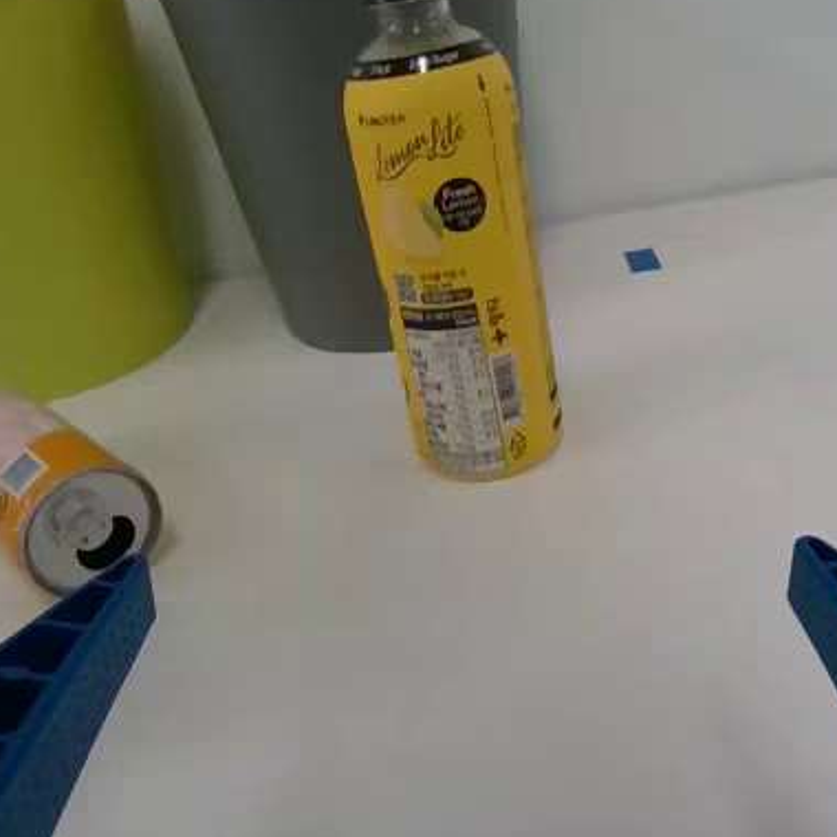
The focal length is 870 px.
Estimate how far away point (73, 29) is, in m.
0.453
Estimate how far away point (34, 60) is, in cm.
43.9
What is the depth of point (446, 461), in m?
0.351
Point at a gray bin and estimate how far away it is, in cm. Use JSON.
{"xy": [272, 34], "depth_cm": 40.1}
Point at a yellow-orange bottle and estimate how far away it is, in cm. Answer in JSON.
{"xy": [432, 126], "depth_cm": 29.0}
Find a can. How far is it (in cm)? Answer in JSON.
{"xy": [62, 507], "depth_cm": 31.3}
